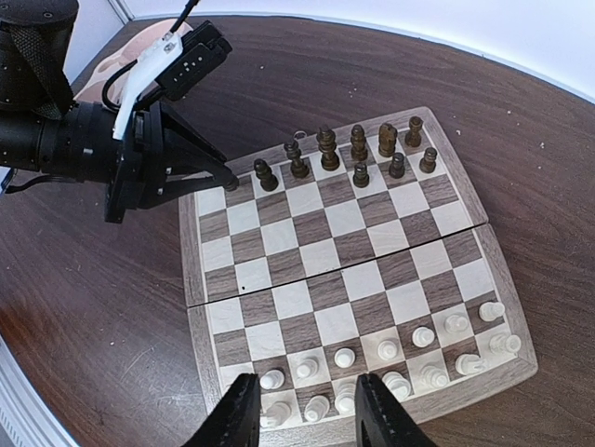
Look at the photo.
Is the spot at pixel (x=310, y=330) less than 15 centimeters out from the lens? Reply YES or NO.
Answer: NO
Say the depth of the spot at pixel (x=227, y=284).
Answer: 27.5 centimeters
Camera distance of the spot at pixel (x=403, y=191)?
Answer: 27.9 centimeters
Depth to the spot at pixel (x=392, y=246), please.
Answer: 26.1 centimeters
